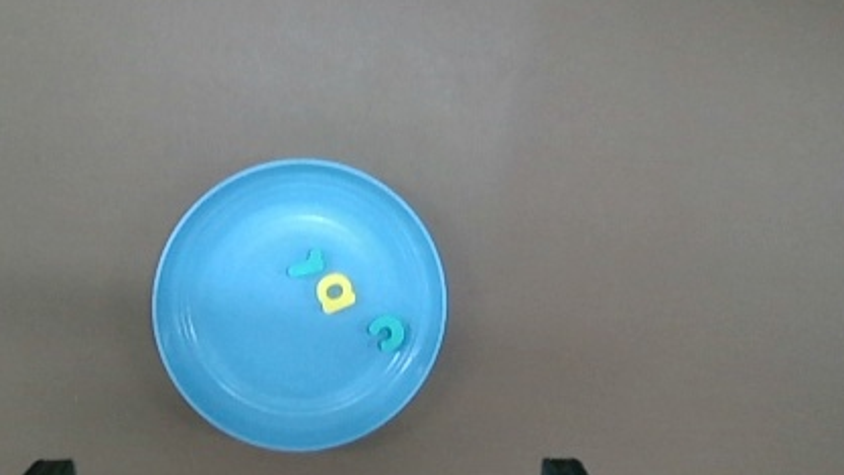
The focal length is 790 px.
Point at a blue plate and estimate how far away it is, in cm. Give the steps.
Pixel: (299, 291)
Edges: (153, 305), (445, 305)
Size in the image = 445 - 153 = 292 px
Actual size ≈ 19.8 cm
Distance = focal length · actual size / size in the image = 790 · 19.8 / 292 = 53.6 cm
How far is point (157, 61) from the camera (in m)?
0.546
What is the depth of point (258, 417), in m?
0.542
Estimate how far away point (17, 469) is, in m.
0.542
